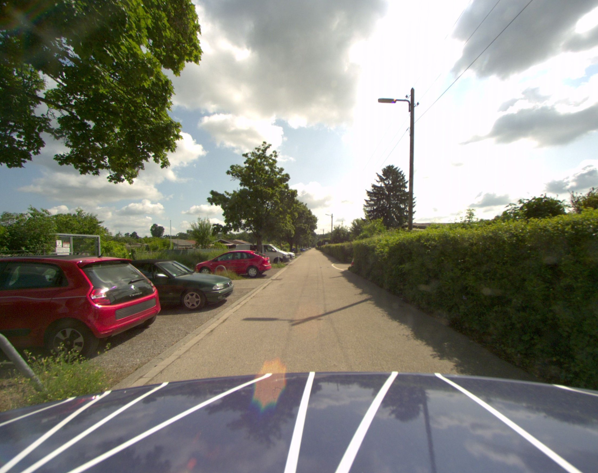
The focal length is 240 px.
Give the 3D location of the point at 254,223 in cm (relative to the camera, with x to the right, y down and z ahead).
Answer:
(-355, -103, 2007)

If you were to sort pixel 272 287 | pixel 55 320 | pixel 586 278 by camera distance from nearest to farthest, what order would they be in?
1. pixel 586 278
2. pixel 55 320
3. pixel 272 287

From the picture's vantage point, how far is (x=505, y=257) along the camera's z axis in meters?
3.18

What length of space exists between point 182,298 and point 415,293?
6274 millimetres

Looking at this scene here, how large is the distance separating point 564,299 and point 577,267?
1.24ft

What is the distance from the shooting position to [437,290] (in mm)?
5036

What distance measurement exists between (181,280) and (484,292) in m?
7.25

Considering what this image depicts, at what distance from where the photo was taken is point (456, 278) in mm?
4256

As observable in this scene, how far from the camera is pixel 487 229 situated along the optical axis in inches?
197

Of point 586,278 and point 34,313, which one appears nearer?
point 586,278

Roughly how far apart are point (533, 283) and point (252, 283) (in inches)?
414

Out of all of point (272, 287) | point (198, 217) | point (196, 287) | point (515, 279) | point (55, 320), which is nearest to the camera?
point (515, 279)

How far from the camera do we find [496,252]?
11.2 ft

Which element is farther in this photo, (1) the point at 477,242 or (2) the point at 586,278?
(1) the point at 477,242

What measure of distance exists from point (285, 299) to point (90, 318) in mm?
5129

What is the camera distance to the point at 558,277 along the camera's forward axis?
8.15 feet

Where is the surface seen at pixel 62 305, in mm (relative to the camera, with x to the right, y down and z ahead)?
(-3370, 995, 3656)

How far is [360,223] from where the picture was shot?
5000 cm

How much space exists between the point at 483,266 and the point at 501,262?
0.32 metres

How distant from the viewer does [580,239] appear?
2.34m

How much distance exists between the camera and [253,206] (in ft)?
56.7

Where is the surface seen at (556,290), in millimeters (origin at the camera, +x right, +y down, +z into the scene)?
(3114, 651, 2742)

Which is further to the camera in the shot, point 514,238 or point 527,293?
point 514,238
